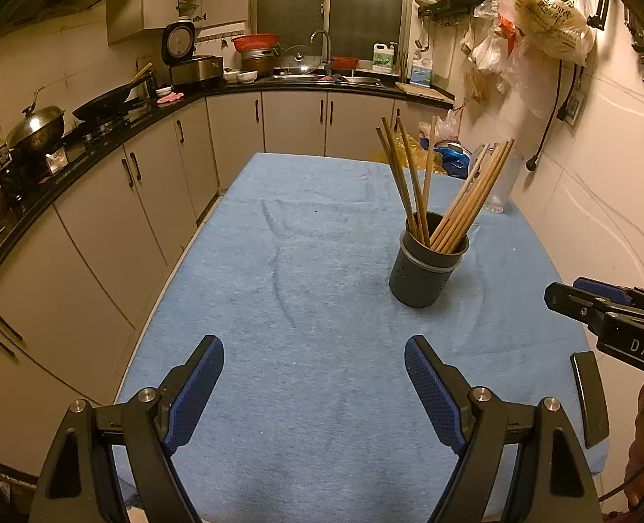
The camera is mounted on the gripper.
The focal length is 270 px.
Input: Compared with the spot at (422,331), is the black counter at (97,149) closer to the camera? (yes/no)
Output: no
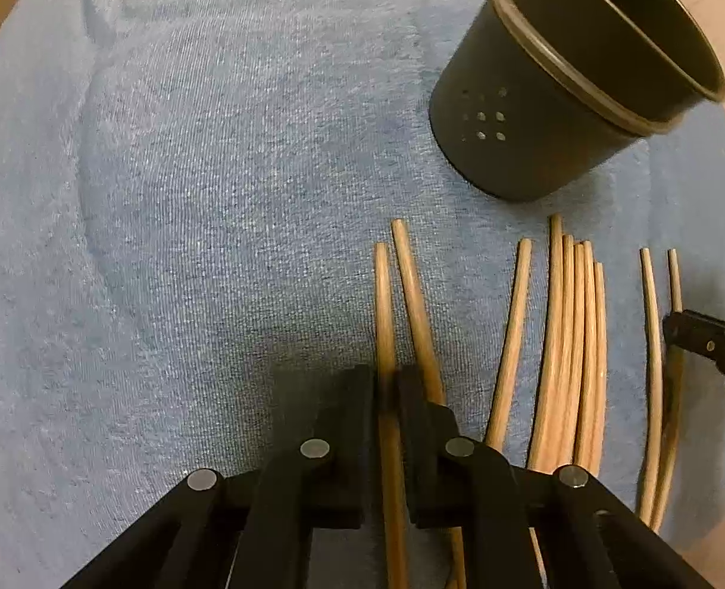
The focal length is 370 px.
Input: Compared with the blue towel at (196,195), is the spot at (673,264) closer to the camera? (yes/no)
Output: no
